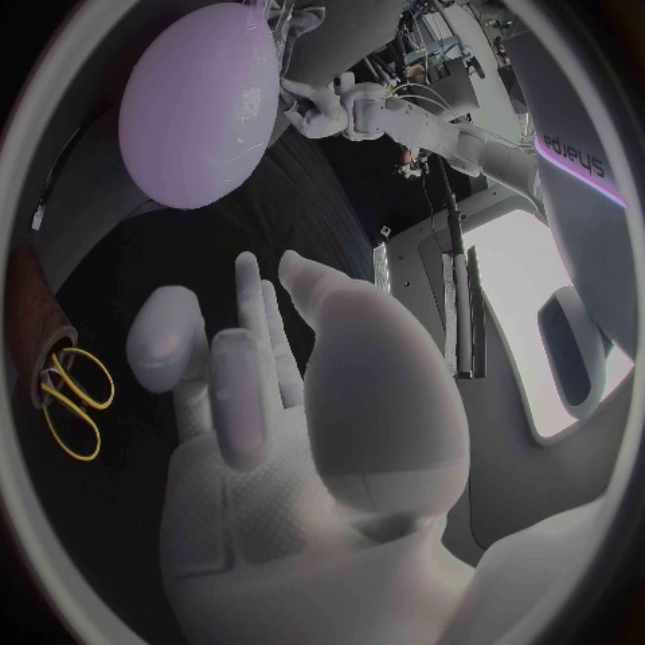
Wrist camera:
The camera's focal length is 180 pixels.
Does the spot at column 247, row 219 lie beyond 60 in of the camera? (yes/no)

no

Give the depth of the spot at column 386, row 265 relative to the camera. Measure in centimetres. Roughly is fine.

253 cm

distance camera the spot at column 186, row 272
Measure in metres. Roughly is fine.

0.57 m

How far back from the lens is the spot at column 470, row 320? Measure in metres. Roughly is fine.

0.46 m

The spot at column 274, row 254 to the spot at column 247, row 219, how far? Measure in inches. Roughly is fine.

9 in

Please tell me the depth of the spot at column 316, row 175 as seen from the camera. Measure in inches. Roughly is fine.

72 in

